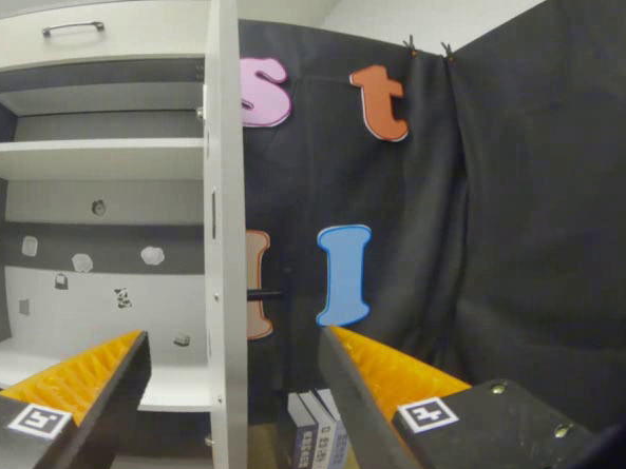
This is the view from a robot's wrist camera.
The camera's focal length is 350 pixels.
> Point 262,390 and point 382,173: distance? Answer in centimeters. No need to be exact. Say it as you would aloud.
seventy-two centimetres
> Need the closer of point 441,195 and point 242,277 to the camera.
point 242,277
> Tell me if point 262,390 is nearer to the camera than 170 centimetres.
yes
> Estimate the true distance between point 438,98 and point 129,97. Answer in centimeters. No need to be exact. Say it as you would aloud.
ninety-one centimetres
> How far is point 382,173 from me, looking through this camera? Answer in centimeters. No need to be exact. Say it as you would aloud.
ninety centimetres
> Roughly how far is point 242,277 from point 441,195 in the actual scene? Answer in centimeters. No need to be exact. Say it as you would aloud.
eighty-two centimetres
